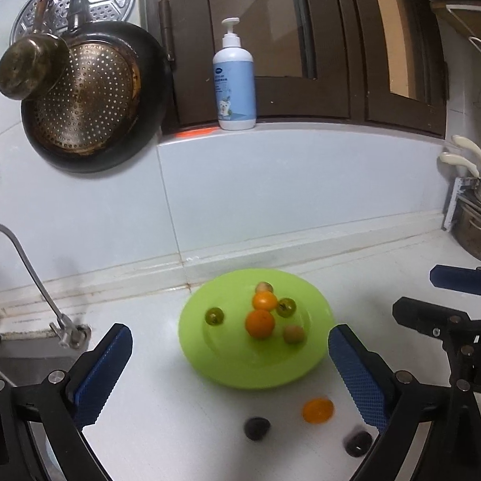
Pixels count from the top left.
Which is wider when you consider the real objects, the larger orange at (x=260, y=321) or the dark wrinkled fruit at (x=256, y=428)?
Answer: the larger orange
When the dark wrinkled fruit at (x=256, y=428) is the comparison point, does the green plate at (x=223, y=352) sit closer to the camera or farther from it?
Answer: farther
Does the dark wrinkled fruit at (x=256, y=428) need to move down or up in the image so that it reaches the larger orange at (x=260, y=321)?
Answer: up
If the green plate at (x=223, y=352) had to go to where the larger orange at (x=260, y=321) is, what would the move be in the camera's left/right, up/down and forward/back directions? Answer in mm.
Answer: 49 millimetres to the right, 43 millimetres up, 1 millimetre forward
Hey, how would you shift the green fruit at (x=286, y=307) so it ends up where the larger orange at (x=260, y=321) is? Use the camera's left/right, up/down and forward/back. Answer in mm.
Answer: 42 millimetres to the left, 13 millimetres down, 28 millimetres back
